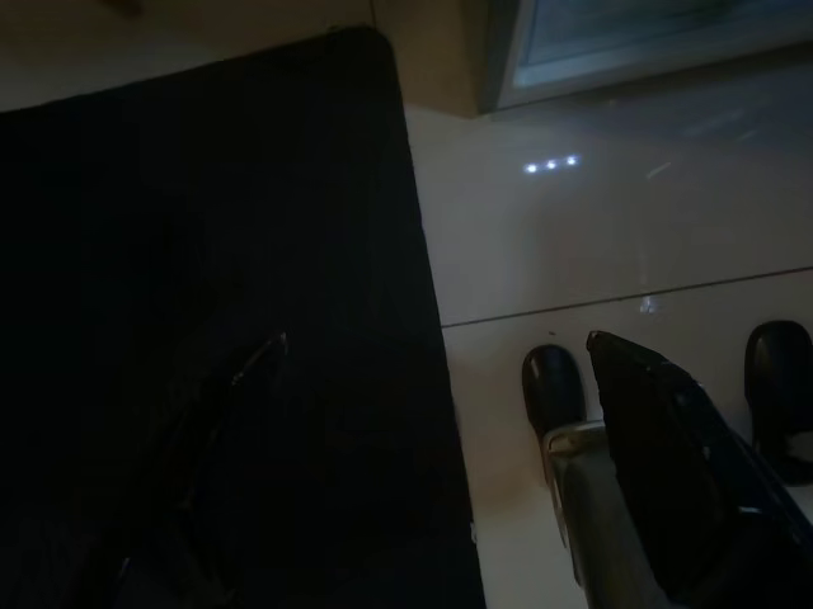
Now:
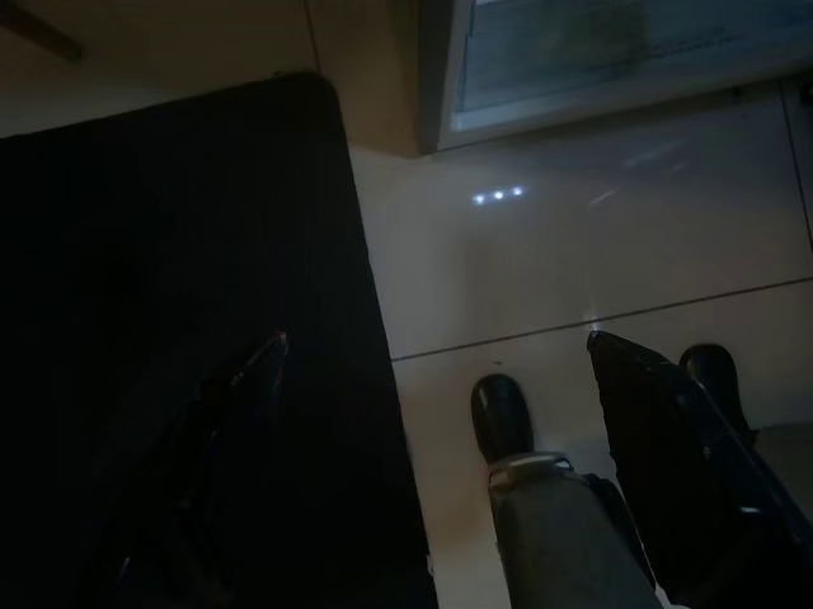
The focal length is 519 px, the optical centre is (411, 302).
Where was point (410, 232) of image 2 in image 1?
[465, 196]
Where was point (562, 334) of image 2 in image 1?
[621, 305]
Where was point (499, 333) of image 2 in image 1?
[555, 302]
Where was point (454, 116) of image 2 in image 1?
[518, 70]
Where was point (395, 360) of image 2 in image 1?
[446, 327]
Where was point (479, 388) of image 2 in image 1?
[531, 359]
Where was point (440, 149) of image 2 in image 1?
[499, 107]
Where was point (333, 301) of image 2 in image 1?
[384, 264]
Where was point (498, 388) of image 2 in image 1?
[551, 359]
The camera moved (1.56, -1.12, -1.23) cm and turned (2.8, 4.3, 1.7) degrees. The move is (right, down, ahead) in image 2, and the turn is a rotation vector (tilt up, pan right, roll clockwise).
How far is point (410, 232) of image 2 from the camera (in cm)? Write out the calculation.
Match in image 1: (465, 196)
Lens distortion: small
Corrected for the turn = (465, 196) rotated by (-2.8, -4.3, -1.7) degrees = (423, 222)
Shift in x = 423 - 410 = 13 px
Pixels from centre = 423 - 411 = 12 px
Depth = (focal length * move right - pixels from centre * move ahead) / shift = (519 * 1.56 - 12 * (-1.23)) / 13 = (809.64 - (-14.76)) / 13 = 824.4 / 13 = 63.4 cm
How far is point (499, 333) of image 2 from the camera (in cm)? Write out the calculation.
Match in image 1: (555, 302)
Lens distortion: small
Corrected for the turn = (555, 302) rotated by (-2.8, -4.3, -1.7) degrees = (514, 324)
Shift in x = 514 - 499 = 15 px
Pixels from centre = 514 - 411 = 103 px
Depth = (focal length * move right - pixels from centre * move ahead) / shift = (519 * 1.56 - 103 * (-1.23)) / 15 = (809.64 - (-126.69)) / 15 = 936.33 / 15 = 62.4 cm
